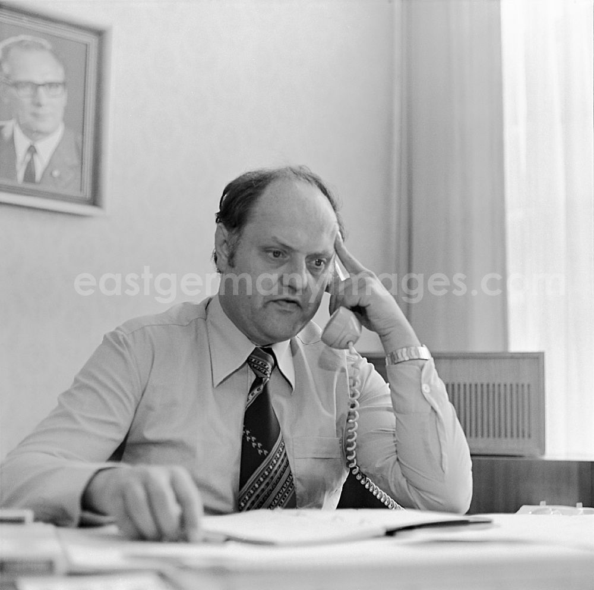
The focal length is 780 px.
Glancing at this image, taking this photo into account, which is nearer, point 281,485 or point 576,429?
point 281,485

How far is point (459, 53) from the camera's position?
2.85m

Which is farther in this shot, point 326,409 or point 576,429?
point 576,429

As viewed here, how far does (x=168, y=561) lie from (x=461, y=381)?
1.68 m

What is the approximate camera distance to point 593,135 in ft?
8.02

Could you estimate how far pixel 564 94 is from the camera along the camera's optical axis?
8.24 ft

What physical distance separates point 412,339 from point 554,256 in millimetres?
1125

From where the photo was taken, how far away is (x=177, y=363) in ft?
4.95

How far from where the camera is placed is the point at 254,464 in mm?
1435

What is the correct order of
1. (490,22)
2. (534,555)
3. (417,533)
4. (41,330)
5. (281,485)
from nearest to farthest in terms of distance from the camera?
(534,555), (417,533), (281,485), (41,330), (490,22)

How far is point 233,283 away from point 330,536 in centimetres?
88

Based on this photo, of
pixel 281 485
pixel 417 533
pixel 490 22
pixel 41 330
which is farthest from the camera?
pixel 490 22

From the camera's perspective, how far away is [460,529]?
0.89 metres

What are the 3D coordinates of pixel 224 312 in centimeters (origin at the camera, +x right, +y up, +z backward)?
(-15, -4, -162)

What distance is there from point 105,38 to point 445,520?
74.8 inches

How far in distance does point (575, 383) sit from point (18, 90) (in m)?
1.85

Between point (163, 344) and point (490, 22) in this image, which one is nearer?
point (163, 344)

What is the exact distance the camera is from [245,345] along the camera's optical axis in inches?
61.1

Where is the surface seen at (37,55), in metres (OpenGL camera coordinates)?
(-0.73, 0.68, -2.20)

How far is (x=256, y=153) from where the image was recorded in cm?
265

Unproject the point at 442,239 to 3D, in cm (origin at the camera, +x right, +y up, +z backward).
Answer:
(53, 20, -283)

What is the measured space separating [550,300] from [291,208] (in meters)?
1.26

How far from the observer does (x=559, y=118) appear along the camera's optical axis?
8.29 feet
